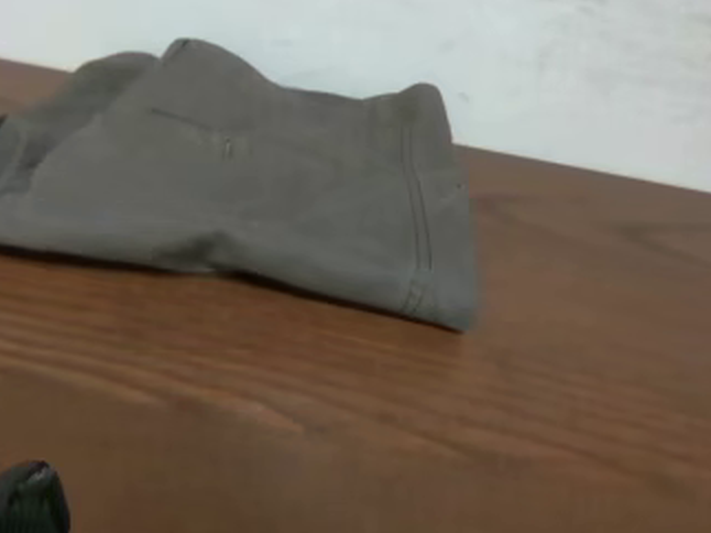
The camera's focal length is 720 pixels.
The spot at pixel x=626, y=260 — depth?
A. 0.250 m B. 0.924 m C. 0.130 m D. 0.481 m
D
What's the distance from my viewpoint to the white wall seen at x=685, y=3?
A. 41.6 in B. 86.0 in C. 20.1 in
C
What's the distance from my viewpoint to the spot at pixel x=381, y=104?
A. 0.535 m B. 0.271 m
A
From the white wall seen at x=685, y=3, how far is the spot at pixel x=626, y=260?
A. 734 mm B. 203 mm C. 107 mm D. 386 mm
B
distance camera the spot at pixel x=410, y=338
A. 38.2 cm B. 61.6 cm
A
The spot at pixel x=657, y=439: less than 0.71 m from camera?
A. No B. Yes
B
